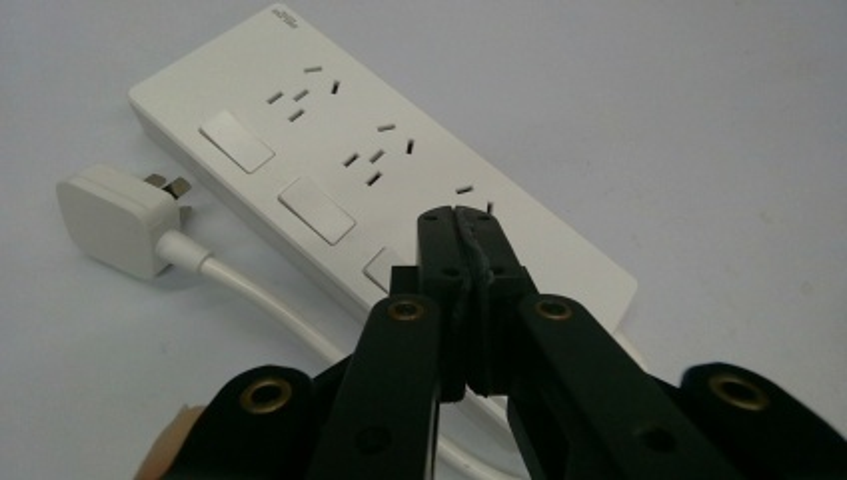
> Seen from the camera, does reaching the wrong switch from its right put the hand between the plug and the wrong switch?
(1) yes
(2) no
2
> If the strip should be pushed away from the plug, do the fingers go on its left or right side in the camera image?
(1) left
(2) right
1
